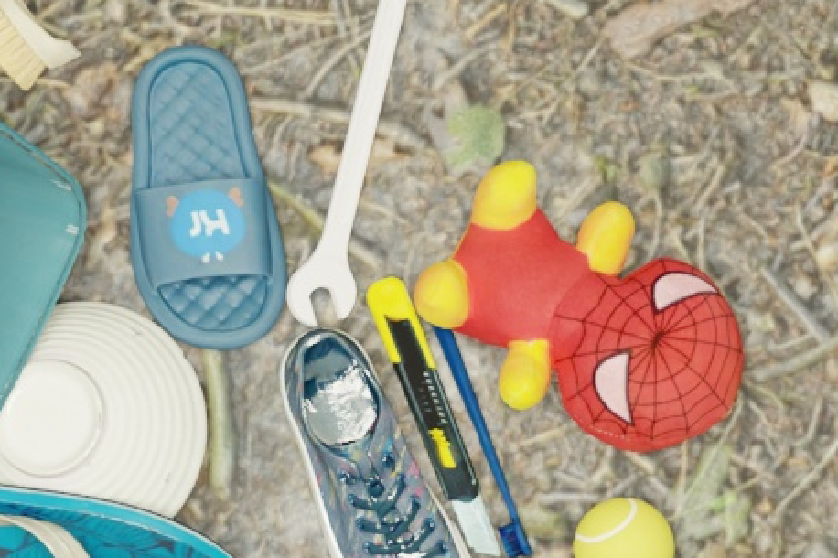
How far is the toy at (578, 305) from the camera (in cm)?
109.4
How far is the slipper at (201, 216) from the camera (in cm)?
113.0
